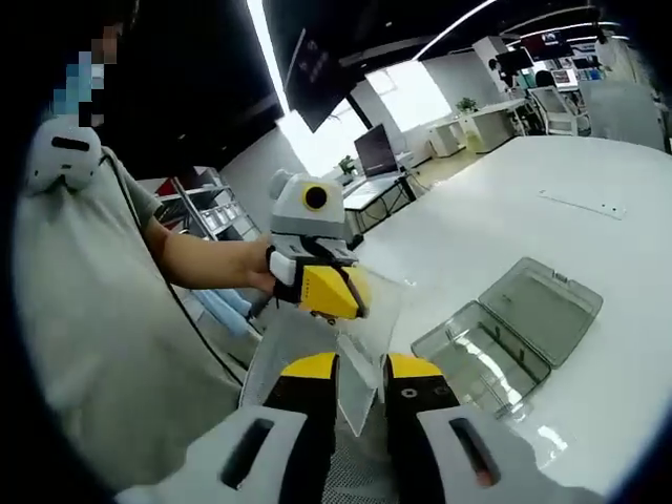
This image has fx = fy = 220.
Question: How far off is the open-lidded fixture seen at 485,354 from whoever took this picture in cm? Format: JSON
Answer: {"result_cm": 24}

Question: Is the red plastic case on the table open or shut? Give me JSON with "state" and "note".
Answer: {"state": "open", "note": "The case isn't red; it is a see-through greyish plastic."}

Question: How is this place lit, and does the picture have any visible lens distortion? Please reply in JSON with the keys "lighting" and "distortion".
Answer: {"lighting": "bright windows and long strip lights on a dark ceiling", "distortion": "strong fisheye curvature with dark corners"}

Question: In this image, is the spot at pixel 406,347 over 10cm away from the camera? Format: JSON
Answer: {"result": true}

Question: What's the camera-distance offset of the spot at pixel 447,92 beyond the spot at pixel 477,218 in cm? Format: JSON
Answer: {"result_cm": 328}

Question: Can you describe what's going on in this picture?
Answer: A person in a light-coloured top stands at a white table in an office, holding a grey and yellow gripper device. A second gripper with yellow-and-black jaws reaches in from the bottom of the view, with a thin clear piece of material between the two. An open transparent case lies on the table, and desks, plants, a laptop and bright windows fill the background.

